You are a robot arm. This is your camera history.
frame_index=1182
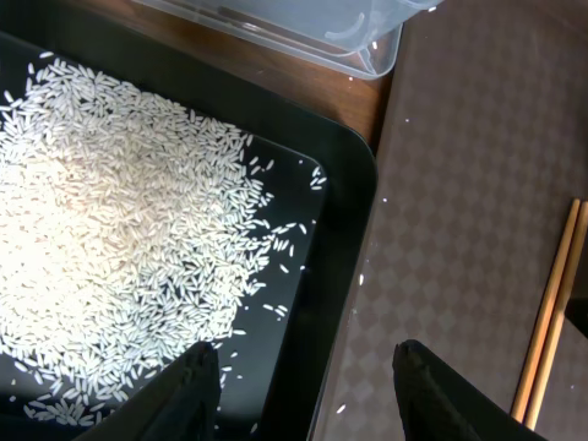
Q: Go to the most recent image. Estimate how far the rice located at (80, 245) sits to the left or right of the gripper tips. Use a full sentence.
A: The left-right offset of the rice located at (80, 245) with respect to the end effector is 107 millimetres to the left.
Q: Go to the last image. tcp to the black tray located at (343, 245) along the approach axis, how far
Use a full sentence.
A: The along-axis distance from the fingertips to the black tray located at (343, 245) works out to 120 millimetres.
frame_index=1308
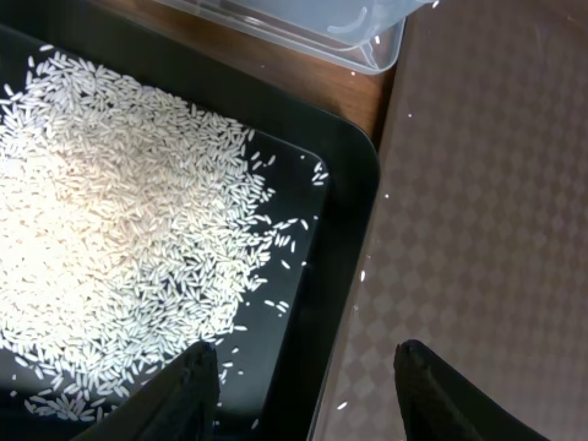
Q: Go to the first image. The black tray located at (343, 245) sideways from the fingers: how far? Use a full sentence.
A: Taken left-right from the claw, the black tray located at (343, 245) is located 23 millimetres to the right.
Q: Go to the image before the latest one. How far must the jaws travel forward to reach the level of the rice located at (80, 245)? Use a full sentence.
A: Along where the gripper points, the separation between its tips and the rice located at (80, 245) is 96 millimetres.
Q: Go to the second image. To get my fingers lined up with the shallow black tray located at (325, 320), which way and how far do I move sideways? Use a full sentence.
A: Lining my fingers up with the shallow black tray located at (325, 320) takes a sideways move of 12 millimetres to the right.
